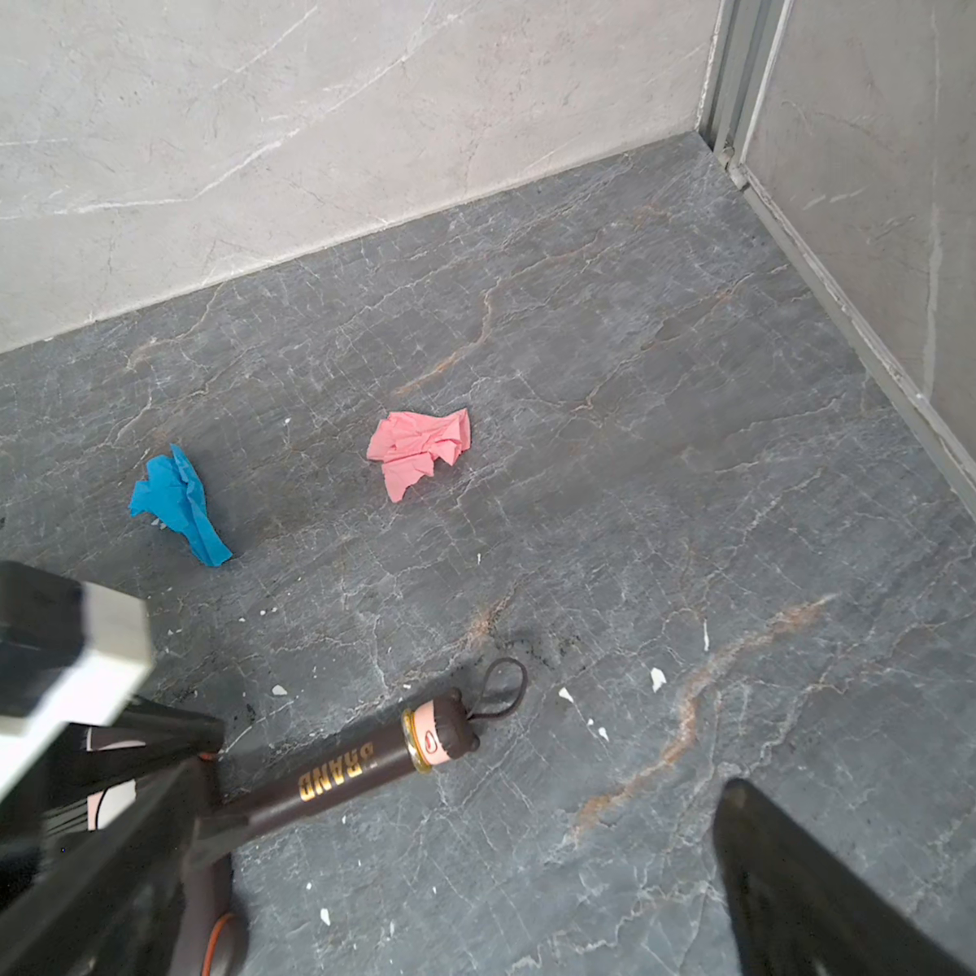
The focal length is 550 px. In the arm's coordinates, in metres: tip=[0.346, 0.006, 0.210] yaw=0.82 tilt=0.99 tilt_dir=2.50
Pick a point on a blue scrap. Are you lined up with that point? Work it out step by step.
Blue scrap: pixel (172, 496)
Spot straight below the gripper: (519, 811)
Error right in the image ≈ -0.217 m
Error up in the image ≈ 0.174 m
Image right, in the arm's axes = (cos(yaw), sin(yaw)) = (cos(0.82), sin(0.82)) = (0.682, 0.731)
Image up, in the arm's axes = (-sin(yaw), cos(yaw)) = (-0.731, 0.682)
Move = error right × image right + error up × image up = -0.217 × (0.682, 0.731) + 0.174 × (-0.731, 0.682) = (-0.275, -0.040) m
Target = tip + move = (0.346, 0.006) + (-0.275, -0.040) = (0.071, -0.034) m
Distance to move = √((-0.275)² + (-0.040)²) = 0.278 m
Lined up (within 0.02 m)? 0.278 ≥ 0.02, so no
